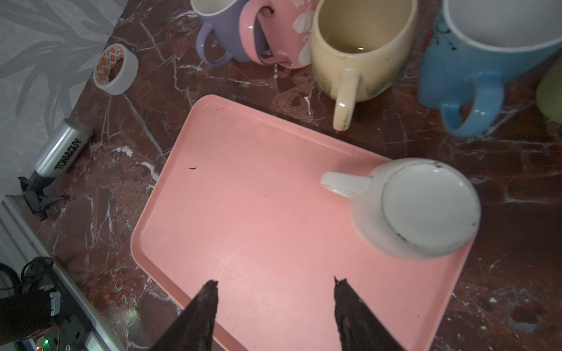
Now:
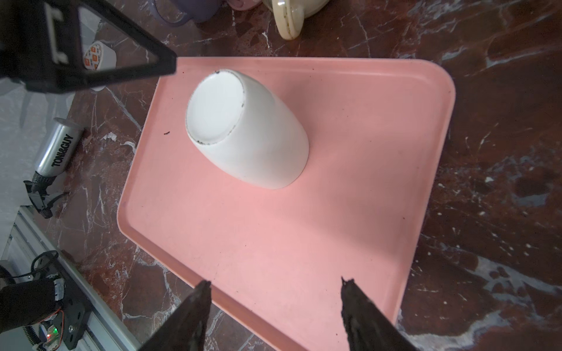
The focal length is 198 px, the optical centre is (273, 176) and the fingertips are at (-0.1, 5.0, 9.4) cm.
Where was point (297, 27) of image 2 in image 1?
[349, 123]
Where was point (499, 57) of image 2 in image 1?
[516, 197]
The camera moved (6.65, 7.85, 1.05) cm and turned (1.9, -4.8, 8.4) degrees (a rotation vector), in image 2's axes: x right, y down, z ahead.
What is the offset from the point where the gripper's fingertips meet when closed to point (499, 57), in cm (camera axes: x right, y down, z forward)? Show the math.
In image 1: (516, 197)
Lens distortion: small, but non-square pixels can throw off triangulation
Depth by eye ≈ 15.9 cm
Right of the camera ≈ 18.2 cm
Down from the camera ≈ -9.0 cm
Offset = (right, down, depth) - fingertips = (18.2, -9.0, 15.9) - (-0.1, 5.0, 9.4) = (18.3, -14.0, 6.5) cm
Is that point where the fingertips would close? no
